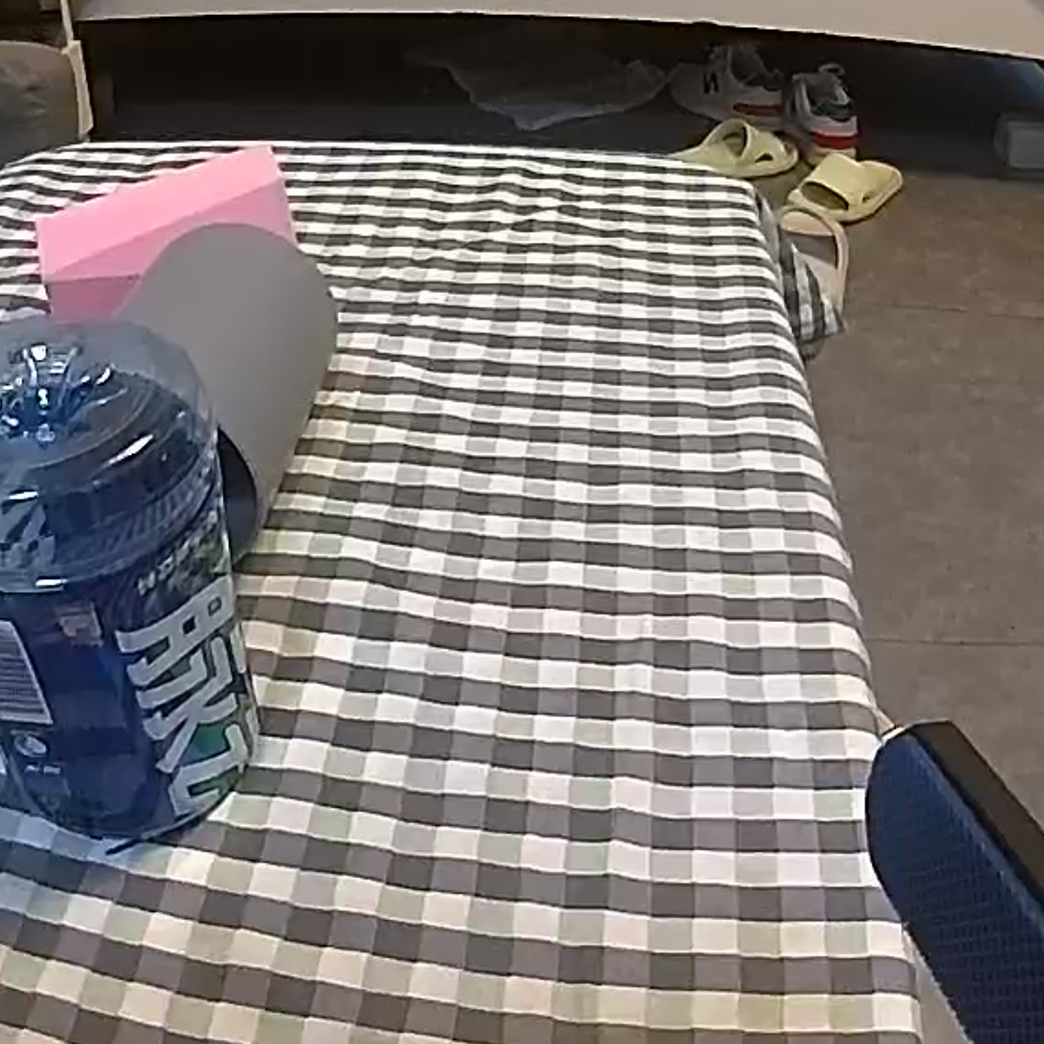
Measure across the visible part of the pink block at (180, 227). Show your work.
Real size: about 9.7 cm
Opposite edges: (42, 277), (284, 191)
Size in pixels = sqrt((284 - 42)^2 + (277 - 191)^2) = 257 px
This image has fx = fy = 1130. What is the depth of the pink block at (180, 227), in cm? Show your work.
Distance from the camera = focal length * real size / size in pixels = 1130 * 9.7 / 257 = 42.6 cm
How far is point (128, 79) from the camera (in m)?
2.087
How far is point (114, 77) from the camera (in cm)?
209.5
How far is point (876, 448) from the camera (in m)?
1.172
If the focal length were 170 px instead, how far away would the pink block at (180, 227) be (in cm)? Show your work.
Distance from the camera = focal length * real size / size in pixels = 170 * 9.7 / 257 = 6.4 cm
